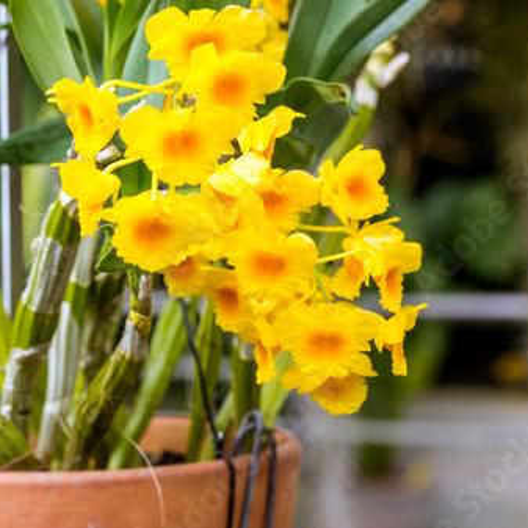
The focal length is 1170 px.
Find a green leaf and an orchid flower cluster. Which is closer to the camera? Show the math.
Green leaf: at (28, 144), depth ≈ 52.2 cm
Orchid flower cluster: at (243, 202), depth ≈ 44.0 cm
Comparison: 44.0 < 52.2
Closer: orchid flower cluster
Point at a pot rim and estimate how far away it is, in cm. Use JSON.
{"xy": [82, 478], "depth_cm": 48.7}
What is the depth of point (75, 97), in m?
0.445
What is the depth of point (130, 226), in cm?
43.0
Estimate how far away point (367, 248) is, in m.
0.470
